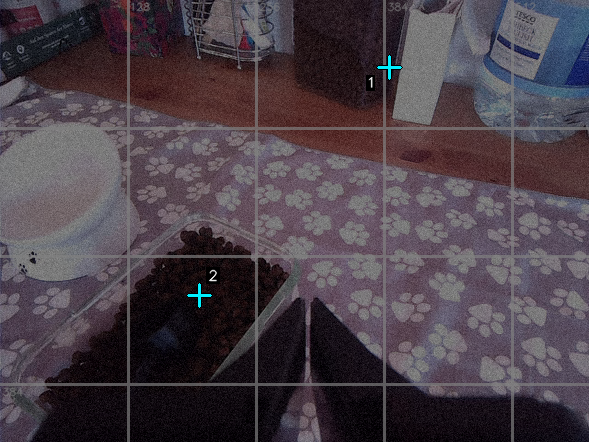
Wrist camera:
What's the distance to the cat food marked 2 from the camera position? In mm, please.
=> 321
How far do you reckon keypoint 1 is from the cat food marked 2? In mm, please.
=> 452
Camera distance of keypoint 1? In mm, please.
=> 608
